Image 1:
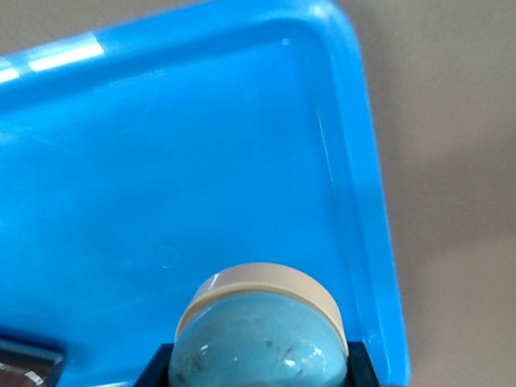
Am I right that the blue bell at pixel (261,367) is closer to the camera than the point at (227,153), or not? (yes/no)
yes
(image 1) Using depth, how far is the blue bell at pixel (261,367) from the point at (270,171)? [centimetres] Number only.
14.0
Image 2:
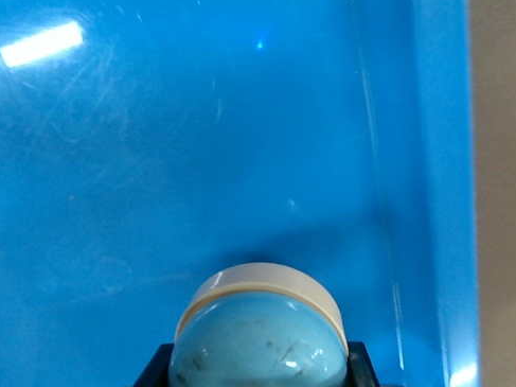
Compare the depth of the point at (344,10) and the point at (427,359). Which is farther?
point at (427,359)
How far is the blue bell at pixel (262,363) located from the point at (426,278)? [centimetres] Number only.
6.6
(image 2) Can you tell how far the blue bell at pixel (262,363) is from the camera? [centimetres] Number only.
11.3
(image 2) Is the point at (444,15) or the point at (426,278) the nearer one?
point at (444,15)
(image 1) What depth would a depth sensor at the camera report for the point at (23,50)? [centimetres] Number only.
23.3
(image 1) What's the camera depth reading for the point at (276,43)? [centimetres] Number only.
21.4
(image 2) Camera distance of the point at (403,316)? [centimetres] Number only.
16.6
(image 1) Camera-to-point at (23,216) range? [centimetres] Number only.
26.7
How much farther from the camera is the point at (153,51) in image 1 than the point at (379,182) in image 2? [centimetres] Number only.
5.4
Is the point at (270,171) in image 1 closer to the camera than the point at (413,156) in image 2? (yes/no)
no
